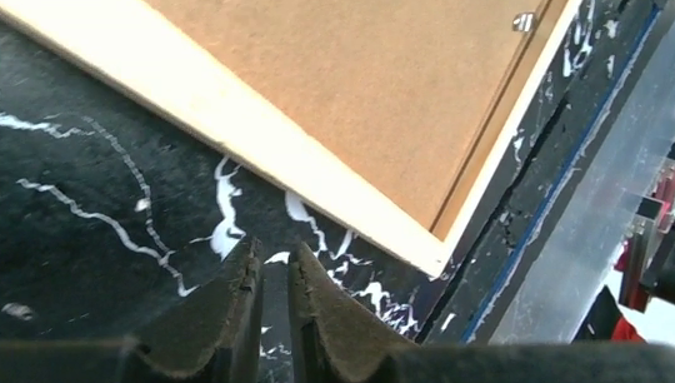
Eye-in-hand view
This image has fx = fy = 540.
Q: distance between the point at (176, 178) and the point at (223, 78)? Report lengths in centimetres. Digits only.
3.3
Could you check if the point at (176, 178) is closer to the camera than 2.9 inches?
No
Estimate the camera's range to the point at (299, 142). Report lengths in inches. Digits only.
5.9
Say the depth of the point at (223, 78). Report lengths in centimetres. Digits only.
12.1
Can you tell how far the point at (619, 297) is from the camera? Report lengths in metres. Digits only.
1.147
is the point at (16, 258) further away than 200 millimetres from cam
No
